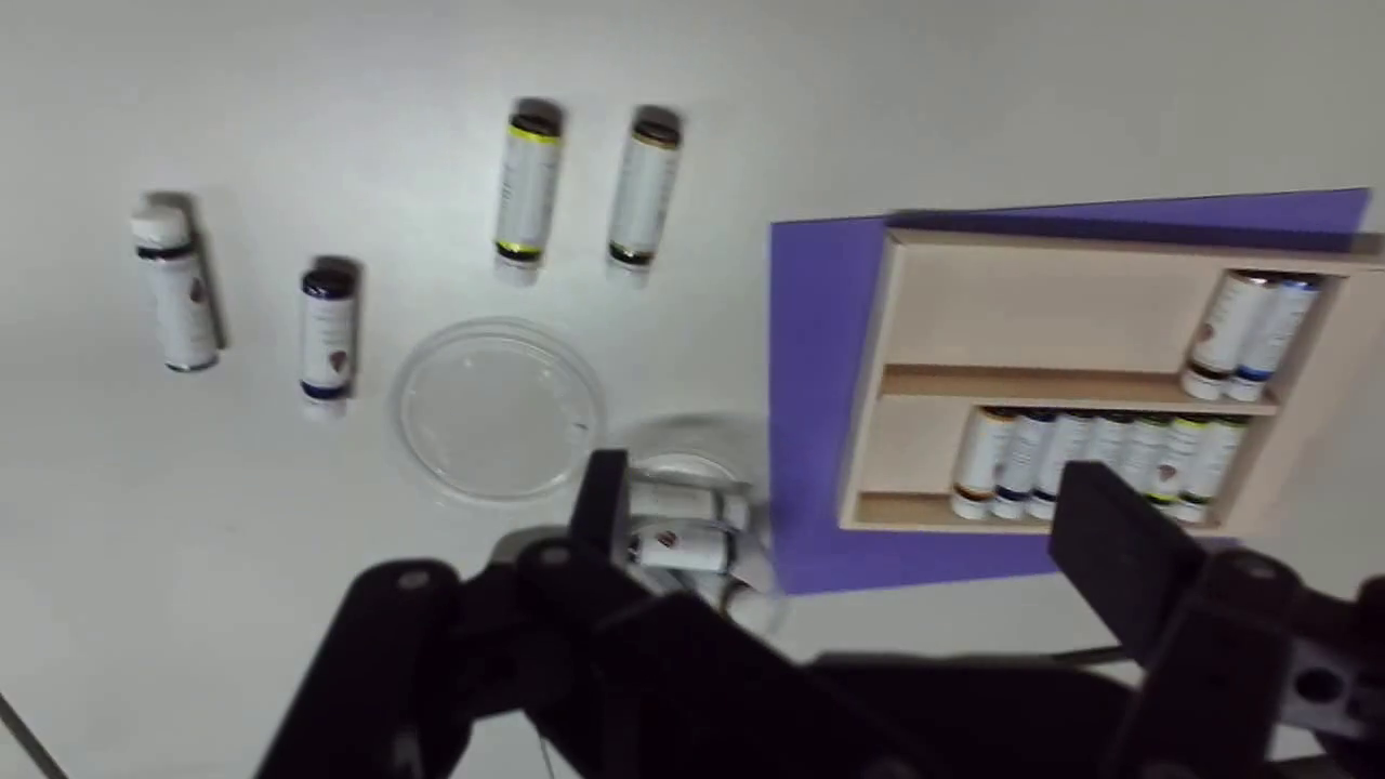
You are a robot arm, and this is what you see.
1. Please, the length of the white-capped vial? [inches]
3.2 in.
